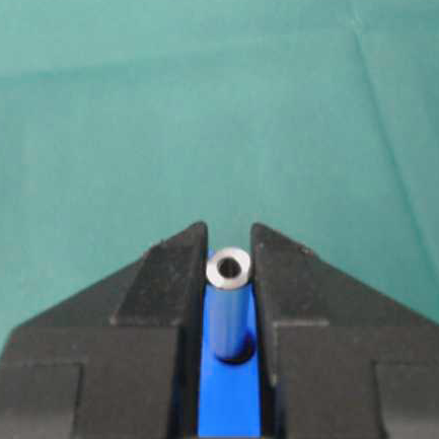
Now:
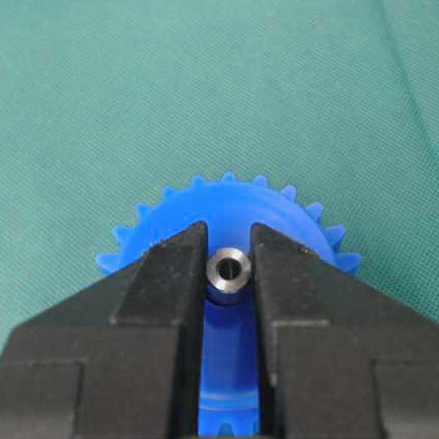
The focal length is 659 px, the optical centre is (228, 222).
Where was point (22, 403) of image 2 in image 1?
on the gripper
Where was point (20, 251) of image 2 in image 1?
hidden
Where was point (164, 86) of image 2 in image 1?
[183, 166]
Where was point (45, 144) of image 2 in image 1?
[79, 219]
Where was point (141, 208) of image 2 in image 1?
hidden
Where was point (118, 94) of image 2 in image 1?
[142, 174]
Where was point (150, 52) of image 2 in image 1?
[170, 136]
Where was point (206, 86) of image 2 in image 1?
[219, 166]
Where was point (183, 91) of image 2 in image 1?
[199, 171]
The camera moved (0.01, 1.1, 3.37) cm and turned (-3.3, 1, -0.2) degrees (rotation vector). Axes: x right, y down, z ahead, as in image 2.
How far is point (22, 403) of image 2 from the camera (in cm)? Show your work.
Match in image 1: it moves with the camera, so can't triangulate
Depth by eye ≈ 7.8 cm
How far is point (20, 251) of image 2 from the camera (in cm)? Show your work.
Match in image 1: hidden, so can't triangulate
Depth by eye ≈ 22.5 cm
